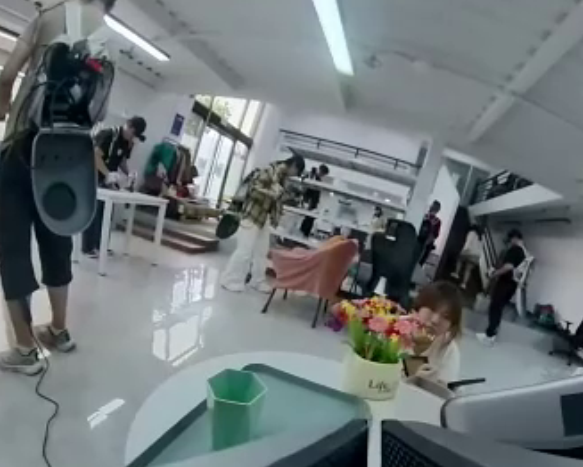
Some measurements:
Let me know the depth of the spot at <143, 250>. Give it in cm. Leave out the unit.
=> 361.6
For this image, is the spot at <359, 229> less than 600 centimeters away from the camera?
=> Yes.
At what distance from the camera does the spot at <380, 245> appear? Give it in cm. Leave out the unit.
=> 216.0
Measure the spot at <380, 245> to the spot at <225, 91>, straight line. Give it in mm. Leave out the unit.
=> 3813
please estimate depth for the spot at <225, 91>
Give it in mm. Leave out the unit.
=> 4465
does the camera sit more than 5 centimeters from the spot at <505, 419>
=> Yes.
